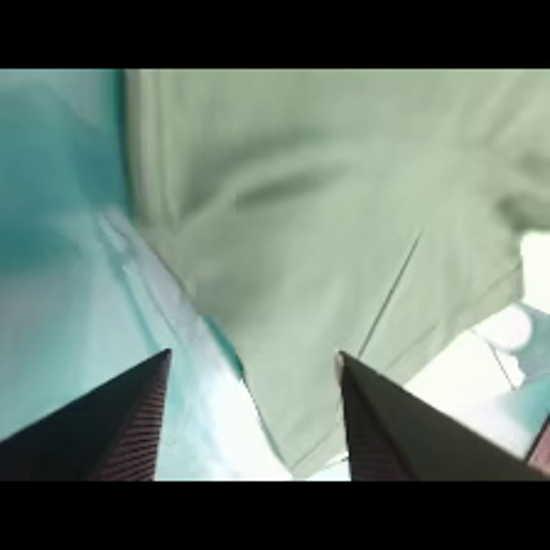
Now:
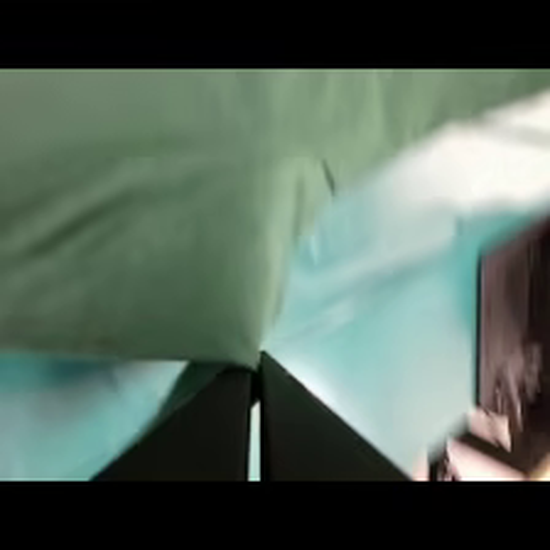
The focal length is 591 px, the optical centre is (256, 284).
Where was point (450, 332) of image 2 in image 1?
[533, 419]
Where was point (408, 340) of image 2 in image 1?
[502, 420]
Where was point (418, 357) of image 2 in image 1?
[501, 436]
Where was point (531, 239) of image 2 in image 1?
out of view
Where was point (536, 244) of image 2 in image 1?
out of view
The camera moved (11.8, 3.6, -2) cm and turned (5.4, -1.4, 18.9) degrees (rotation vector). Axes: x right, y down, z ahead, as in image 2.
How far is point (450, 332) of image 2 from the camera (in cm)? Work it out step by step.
In image 1: (533, 419)
Lens distortion: small
Corrected for the turn = (533, 419) rotated by (-5.4, 1.4, -18.9) degrees = (595, 376)
Parallax in x = 595 − 450 = 145 px
Pixels from centre = 595 − 256 = 339 px
Depth = (focal length × move right − pixels from centre × move ahead) / parallax = (591 × 11.8 − 339 × (-2)) / 145 = (6973.8 − (-678)) / 145 = 7651.8 / 145 = 52.8 cm
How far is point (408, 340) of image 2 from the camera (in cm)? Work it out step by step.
In image 1: (502, 420)
Lens distortion: small
Corrected for the turn = (502, 420) rotated by (-5.4, 1.4, -18.9) degrees = (565, 388)
Parallax in x = 565 − 408 = 157 px
Pixels from centre = 565 − 256 = 309 px
Depth = (focal length × move right − pixels from centre × move ahead) / parallax = (591 × 11.8 − 309 × (-2)) / 157 = (6973.8 − (-618)) / 157 = 7591.8 / 157 = 48.4 cm
